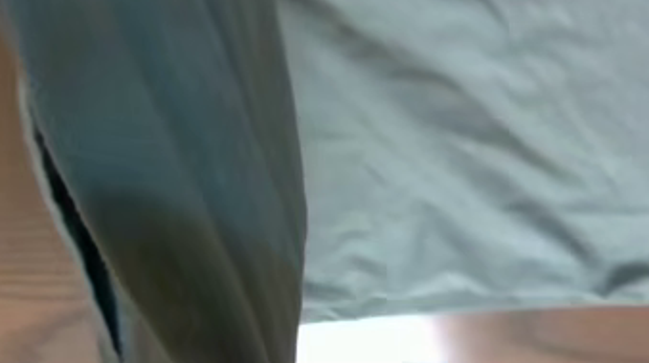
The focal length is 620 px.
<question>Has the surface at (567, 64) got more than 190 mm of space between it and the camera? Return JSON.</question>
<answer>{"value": true}</answer>
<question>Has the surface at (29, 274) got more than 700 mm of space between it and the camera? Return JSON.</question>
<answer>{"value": false}</answer>
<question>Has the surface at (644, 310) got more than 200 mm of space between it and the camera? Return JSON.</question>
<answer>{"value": true}</answer>
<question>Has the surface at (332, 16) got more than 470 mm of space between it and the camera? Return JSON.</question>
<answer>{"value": false}</answer>
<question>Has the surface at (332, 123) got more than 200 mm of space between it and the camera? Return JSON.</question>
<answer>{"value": true}</answer>
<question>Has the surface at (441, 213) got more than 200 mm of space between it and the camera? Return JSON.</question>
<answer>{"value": true}</answer>
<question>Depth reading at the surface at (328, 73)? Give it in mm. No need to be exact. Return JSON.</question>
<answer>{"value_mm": 318}</answer>
